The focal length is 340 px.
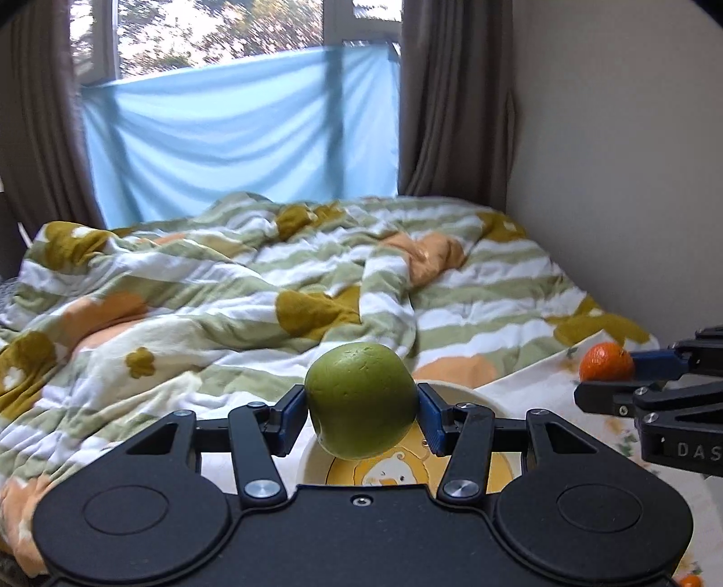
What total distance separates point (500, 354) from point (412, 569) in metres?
0.554

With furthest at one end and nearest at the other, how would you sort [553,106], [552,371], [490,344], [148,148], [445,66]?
[148,148] > [445,66] > [553,106] > [490,344] > [552,371]

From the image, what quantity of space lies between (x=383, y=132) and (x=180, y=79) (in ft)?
2.805

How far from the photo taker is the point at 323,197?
4.449ft

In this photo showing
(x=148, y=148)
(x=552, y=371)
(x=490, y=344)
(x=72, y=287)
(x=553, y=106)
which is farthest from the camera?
(x=148, y=148)

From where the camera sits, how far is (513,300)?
0.720 metres

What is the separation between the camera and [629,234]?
2.209 feet

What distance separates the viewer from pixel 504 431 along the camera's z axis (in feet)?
0.301

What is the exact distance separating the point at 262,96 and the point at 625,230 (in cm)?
128.6

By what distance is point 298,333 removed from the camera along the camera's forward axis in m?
0.629

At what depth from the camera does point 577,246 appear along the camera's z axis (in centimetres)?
89.3

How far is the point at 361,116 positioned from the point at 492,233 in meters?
0.710

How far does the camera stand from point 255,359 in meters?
0.596

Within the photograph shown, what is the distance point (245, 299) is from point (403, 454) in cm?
50.1

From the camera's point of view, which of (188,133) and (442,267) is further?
(188,133)

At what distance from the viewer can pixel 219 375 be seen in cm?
56.2

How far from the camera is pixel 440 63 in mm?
913

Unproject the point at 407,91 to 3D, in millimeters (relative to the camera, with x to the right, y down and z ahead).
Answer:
(165, -808, 1017)

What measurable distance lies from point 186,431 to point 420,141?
131.6cm

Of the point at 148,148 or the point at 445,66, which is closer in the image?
the point at 445,66

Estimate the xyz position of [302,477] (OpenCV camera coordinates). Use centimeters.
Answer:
(-4.3, 11.9, 22.5)

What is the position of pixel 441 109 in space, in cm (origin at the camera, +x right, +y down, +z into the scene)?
(29.0, -74.8, 103.3)
